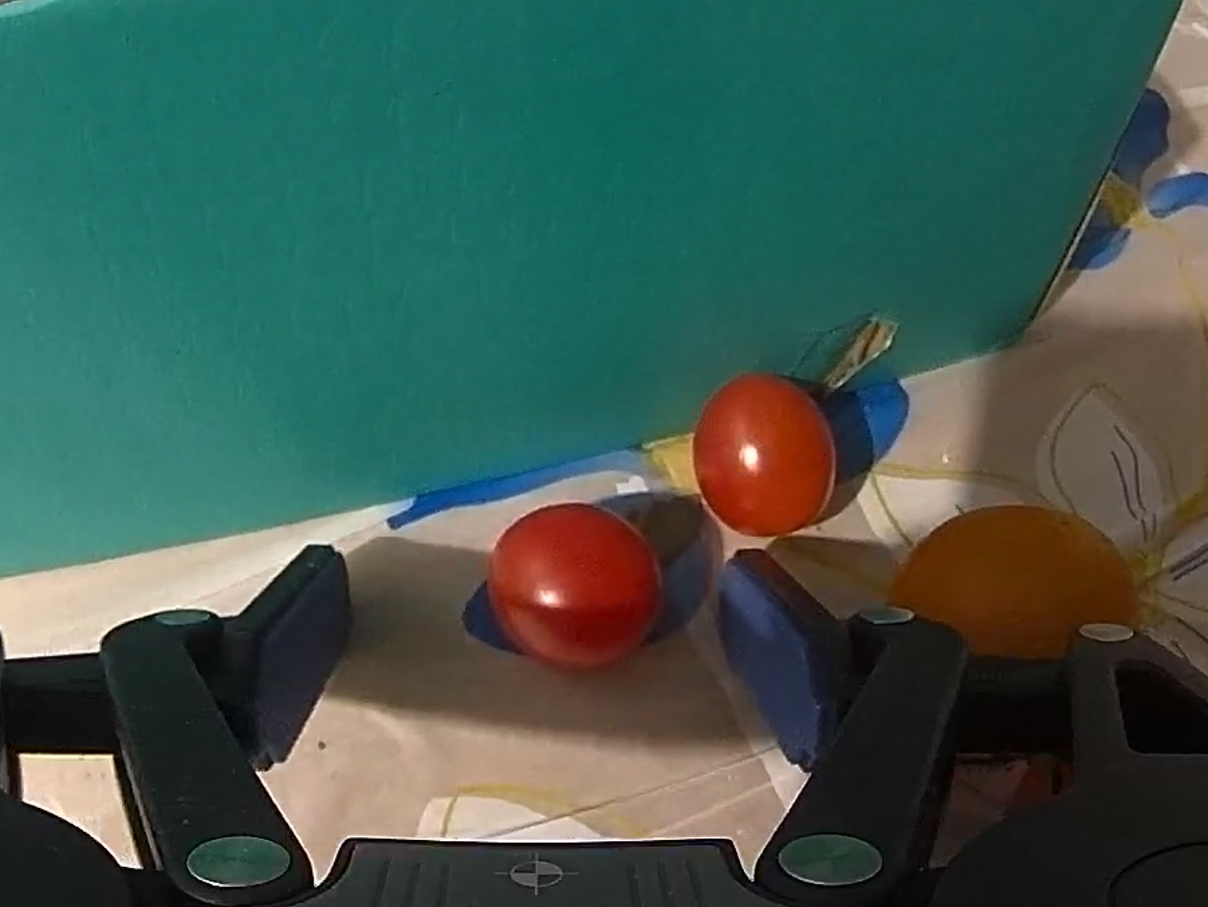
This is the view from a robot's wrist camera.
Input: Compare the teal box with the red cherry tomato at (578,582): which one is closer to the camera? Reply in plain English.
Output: The teal box is nearer the lens.
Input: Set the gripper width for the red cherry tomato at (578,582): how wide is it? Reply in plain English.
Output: Roughly 1.0 in.
